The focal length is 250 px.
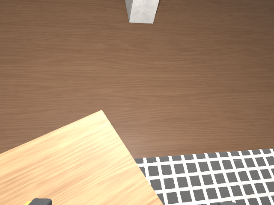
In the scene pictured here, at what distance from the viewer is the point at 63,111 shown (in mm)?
1142

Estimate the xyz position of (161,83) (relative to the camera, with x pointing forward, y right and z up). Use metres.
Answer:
(1.342, 0.135, 0.102)

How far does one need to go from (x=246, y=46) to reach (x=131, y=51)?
0.807 metres

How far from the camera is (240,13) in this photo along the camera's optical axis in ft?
6.158

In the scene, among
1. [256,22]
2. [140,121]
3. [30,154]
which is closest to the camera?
[30,154]

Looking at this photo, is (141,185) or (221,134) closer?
(141,185)

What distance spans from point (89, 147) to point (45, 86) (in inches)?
35.75

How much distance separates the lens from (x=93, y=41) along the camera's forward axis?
1.437m

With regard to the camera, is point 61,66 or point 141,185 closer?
point 141,185

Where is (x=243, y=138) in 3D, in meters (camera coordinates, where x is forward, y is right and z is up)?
(1.227, 0.530, -0.183)

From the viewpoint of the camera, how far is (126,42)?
1484mm

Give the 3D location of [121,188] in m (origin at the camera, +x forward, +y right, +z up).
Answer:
(0.361, -0.023, -0.126)

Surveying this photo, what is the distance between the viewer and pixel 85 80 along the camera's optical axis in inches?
49.84

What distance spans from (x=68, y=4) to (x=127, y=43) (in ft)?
1.610

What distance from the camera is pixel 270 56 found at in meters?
1.645

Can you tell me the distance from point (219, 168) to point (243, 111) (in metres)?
1.025

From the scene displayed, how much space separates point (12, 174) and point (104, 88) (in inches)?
36.58

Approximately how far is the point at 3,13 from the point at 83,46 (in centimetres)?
52.1

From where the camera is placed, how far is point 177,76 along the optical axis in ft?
4.574

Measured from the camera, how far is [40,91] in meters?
1.182

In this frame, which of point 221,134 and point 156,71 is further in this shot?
point 156,71

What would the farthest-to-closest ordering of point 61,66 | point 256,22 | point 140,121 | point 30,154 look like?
point 256,22 > point 61,66 > point 140,121 > point 30,154

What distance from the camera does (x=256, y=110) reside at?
53.12 inches
